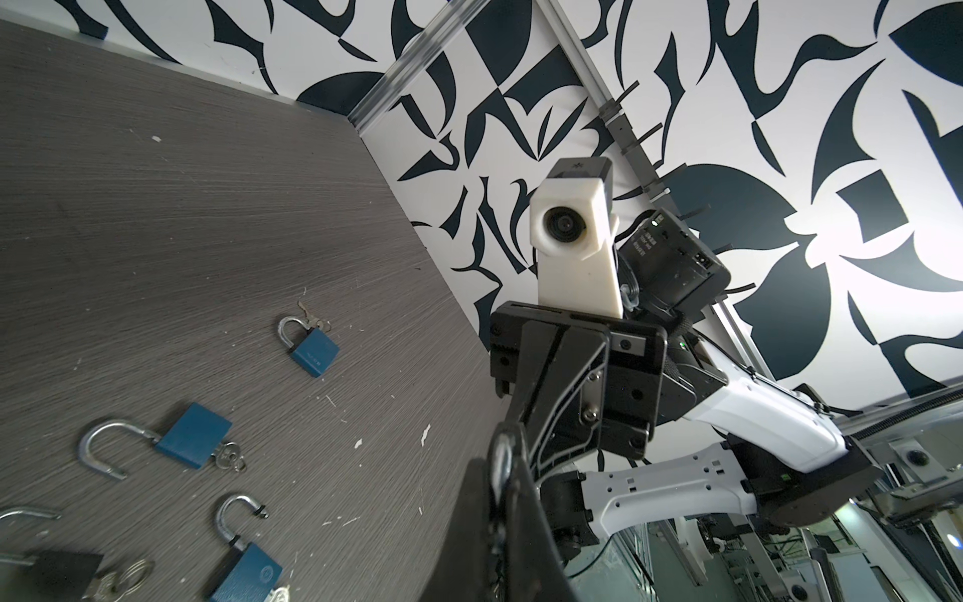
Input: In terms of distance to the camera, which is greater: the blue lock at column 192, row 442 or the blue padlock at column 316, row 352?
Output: The blue padlock
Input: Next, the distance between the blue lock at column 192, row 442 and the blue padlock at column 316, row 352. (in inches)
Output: 5.3 inches
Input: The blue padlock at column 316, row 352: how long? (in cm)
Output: 7.4 centimeters
